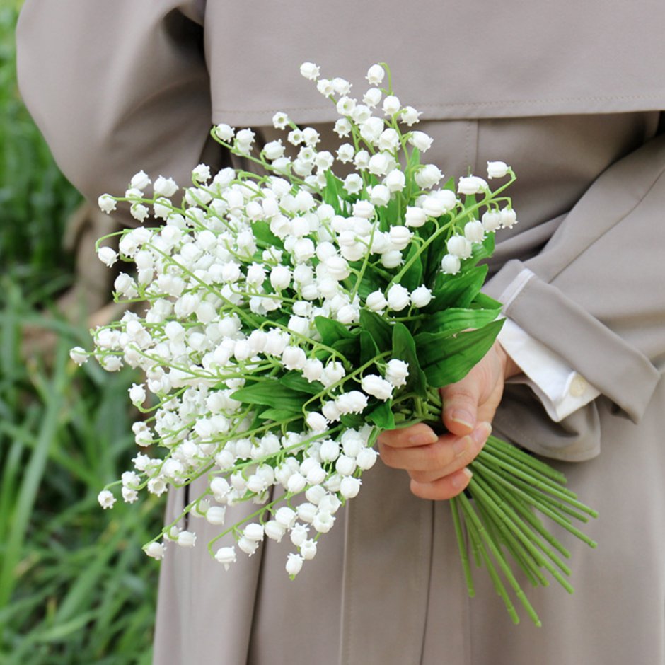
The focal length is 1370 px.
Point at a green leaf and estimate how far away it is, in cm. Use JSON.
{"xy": [453, 352], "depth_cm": 79.8}
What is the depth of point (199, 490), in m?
1.021
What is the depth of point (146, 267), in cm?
79.4
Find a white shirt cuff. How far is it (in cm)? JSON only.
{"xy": [545, 373], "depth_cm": 92.7}
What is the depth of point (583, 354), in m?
0.912
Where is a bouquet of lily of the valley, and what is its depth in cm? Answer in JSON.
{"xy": [317, 334], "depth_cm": 78.3}
